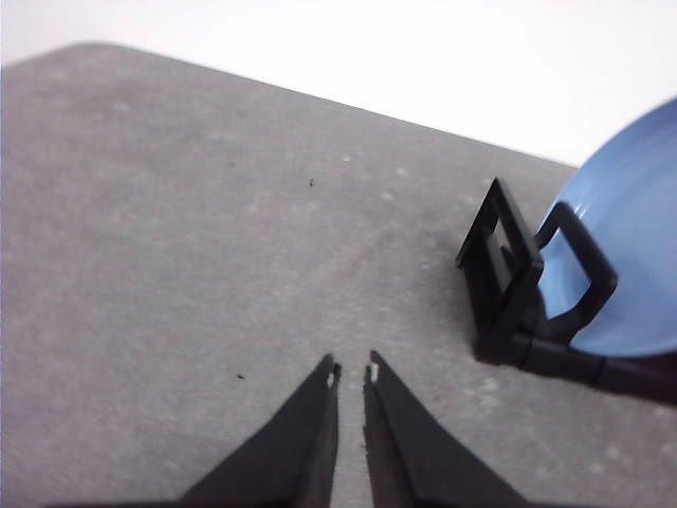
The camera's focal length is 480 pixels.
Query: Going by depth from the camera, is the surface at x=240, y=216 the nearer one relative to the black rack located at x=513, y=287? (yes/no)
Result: no
